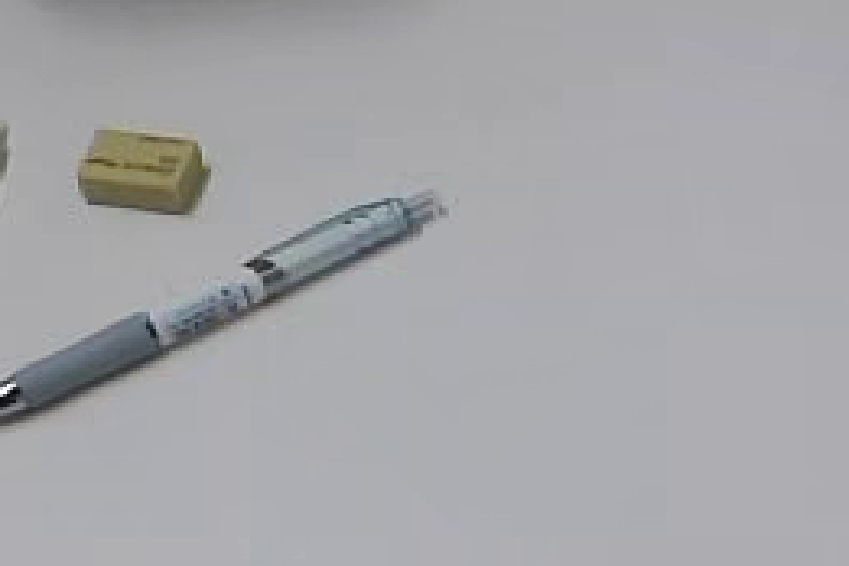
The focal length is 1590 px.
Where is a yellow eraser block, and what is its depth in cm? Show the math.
Position in the image: (128, 167)
Opposite edges: (83, 163), (206, 178)
Apparent size = √((206 - 83)² + (178 - 163)²) = 124 px
Actual size ≈ 3.6 cm
Depth = focal length × actual size / apparent size = 1590 × 3.6 / 124 = 46.2 cm
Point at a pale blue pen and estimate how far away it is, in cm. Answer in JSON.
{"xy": [369, 226], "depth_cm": 45.0}
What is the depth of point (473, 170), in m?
0.472
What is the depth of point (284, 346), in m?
0.433
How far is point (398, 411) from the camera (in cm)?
41.8
